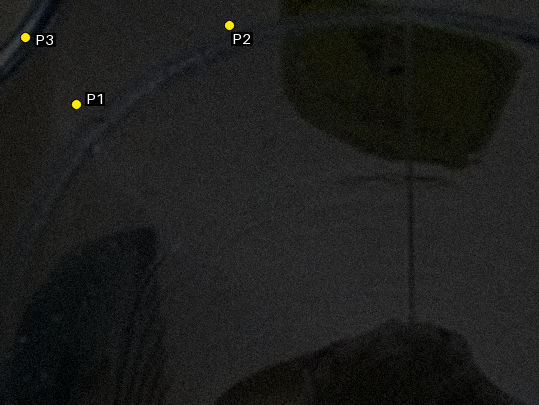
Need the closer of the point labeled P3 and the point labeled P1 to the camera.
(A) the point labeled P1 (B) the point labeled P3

B

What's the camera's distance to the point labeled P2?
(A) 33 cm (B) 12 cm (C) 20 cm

A

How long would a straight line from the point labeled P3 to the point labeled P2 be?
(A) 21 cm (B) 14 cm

A

